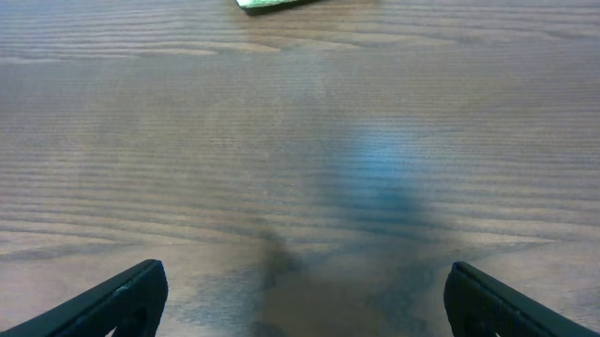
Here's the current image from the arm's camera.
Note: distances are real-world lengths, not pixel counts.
spatial distance point (423, 93) to point (404, 51): 0.051 m
camera range to point (184, 135): 0.240 m
nearer to lens (point (255, 130) / point (112, 256)): point (112, 256)
point-to-point distance point (255, 130)–point (281, 89): 0.047 m
point (427, 156) ↔ point (184, 135) distance: 0.185 m
depth at point (423, 93): 0.244 m
camera range to point (281, 89): 0.258 m
